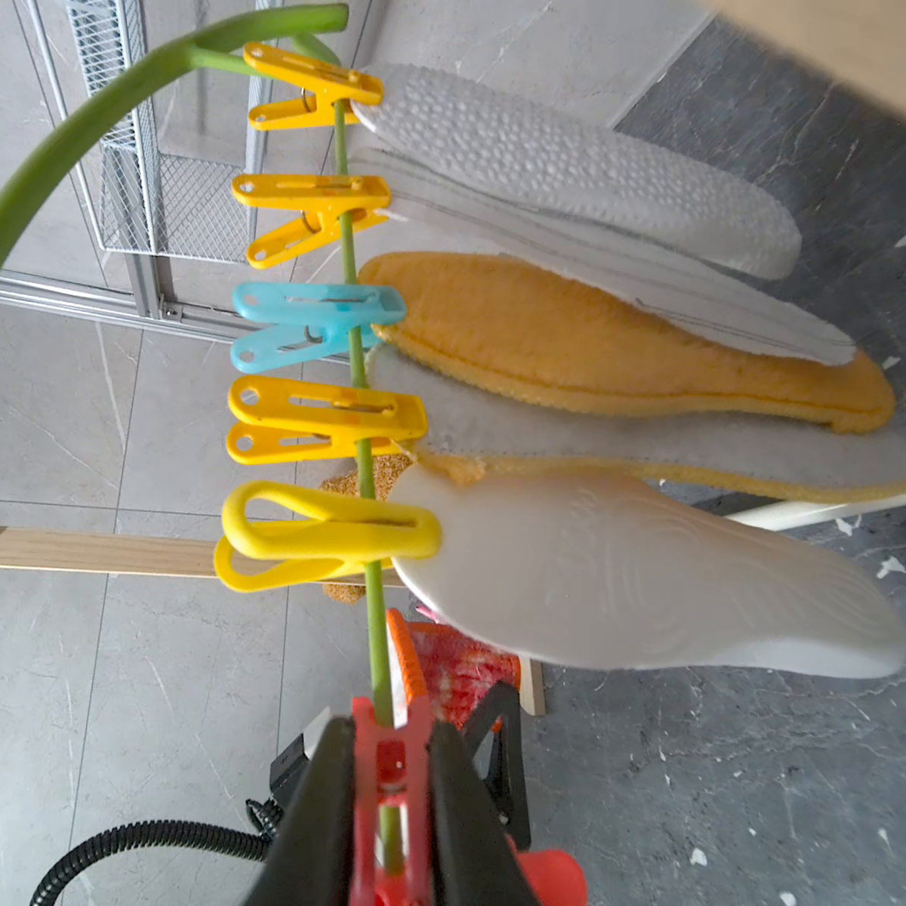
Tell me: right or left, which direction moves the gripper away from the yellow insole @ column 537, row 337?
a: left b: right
a
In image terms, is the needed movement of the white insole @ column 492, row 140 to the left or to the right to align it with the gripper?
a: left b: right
a
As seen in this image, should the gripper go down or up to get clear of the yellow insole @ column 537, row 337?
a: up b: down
b
